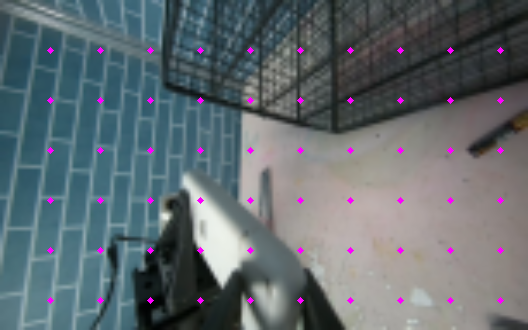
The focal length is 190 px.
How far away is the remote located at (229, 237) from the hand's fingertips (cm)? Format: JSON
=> {"estimate_cm": 2.7}
